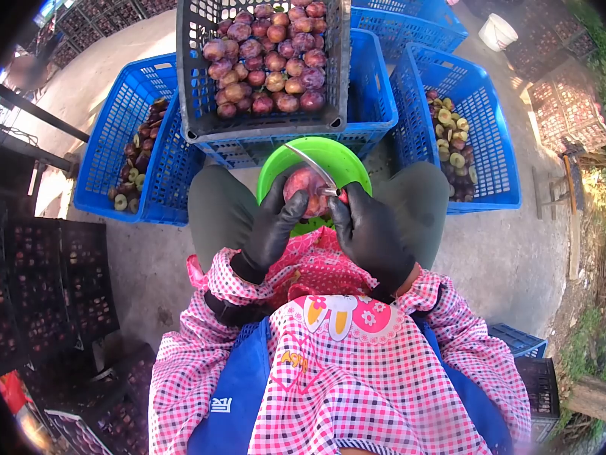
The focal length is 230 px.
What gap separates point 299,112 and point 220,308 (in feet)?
1.737

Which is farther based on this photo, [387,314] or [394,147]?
[394,147]

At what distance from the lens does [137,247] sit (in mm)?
778

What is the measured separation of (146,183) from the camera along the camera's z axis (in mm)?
488

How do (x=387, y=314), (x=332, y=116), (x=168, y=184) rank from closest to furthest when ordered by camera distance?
(x=387, y=314) < (x=332, y=116) < (x=168, y=184)

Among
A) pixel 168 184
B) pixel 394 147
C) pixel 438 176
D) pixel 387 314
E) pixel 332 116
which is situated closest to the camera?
pixel 387 314

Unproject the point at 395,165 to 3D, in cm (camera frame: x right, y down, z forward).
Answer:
(32.0, -21.7, 74.7)

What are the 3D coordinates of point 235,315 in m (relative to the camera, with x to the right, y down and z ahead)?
(-0.101, 0.127, 0.314)

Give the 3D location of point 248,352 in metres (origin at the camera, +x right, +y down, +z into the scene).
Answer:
(-0.063, 0.138, 0.228)

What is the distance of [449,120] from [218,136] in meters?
0.790

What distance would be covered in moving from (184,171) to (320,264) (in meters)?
0.555

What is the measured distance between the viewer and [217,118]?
545mm

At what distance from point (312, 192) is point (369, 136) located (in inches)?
14.67

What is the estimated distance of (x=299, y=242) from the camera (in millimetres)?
435

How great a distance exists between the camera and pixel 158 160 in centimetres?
52.4

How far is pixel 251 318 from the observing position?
32.6cm

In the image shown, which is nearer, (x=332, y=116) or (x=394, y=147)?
(x=332, y=116)

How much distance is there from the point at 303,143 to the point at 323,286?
0.356 metres

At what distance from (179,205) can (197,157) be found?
0.620 feet

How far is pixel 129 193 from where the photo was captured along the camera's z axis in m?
0.681

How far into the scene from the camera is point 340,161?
59.2cm

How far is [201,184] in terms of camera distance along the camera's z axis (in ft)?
1.393

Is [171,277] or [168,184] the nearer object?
[168,184]
